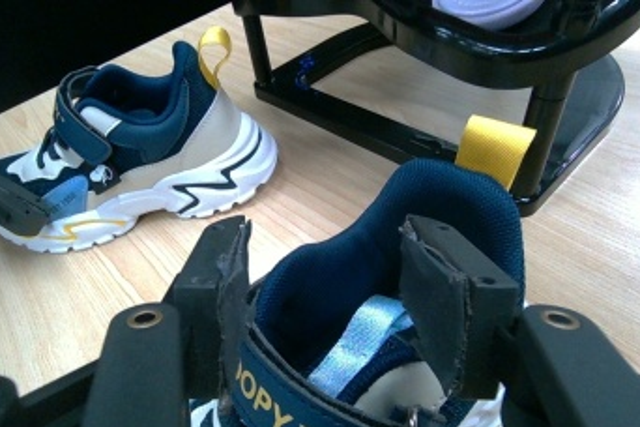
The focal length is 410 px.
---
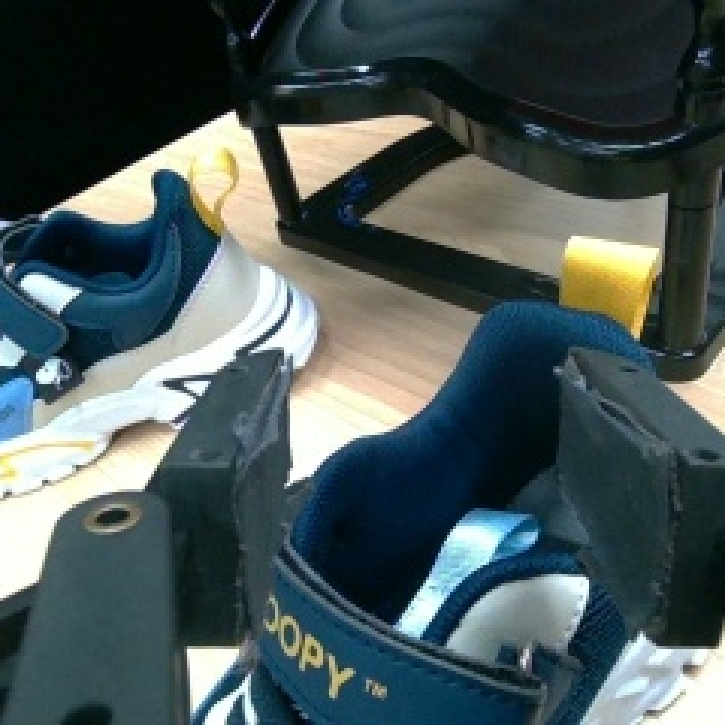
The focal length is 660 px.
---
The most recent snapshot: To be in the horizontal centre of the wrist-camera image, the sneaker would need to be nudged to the right.
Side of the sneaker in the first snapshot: left.
